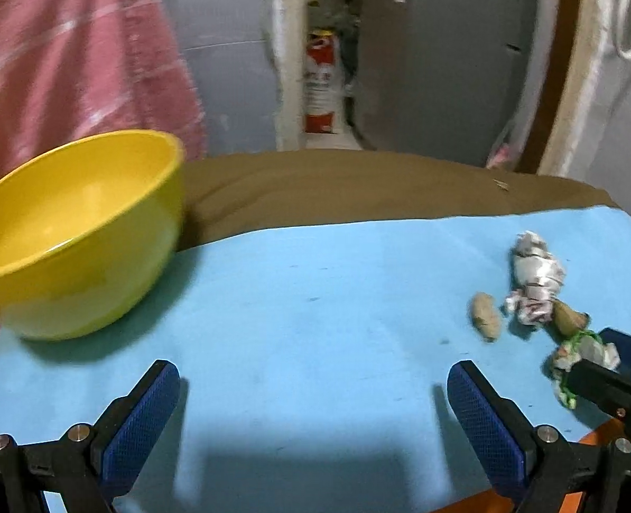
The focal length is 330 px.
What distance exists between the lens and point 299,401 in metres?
0.116

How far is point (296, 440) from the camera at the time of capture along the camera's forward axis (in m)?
0.105

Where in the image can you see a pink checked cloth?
(18, 73)

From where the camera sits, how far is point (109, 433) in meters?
0.060

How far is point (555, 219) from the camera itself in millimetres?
189

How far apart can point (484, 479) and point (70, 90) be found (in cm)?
38.6

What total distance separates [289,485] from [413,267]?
0.120 meters

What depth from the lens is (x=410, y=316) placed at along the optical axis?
14.5 cm

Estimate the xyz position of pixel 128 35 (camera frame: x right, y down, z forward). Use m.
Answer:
(-0.216, -0.262, 0.266)

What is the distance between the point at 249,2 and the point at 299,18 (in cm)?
9.3

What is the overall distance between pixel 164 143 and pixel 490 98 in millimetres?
1136

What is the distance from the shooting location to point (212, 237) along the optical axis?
0.180 m

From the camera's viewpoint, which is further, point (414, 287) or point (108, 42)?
point (108, 42)

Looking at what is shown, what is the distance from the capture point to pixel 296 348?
0.133 meters

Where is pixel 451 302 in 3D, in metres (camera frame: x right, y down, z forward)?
(0.068, 0.023, 0.151)

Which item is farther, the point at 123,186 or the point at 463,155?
the point at 463,155

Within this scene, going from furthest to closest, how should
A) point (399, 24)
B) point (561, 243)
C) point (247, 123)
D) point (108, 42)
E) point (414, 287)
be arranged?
point (399, 24), point (247, 123), point (108, 42), point (561, 243), point (414, 287)

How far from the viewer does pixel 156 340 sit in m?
0.133
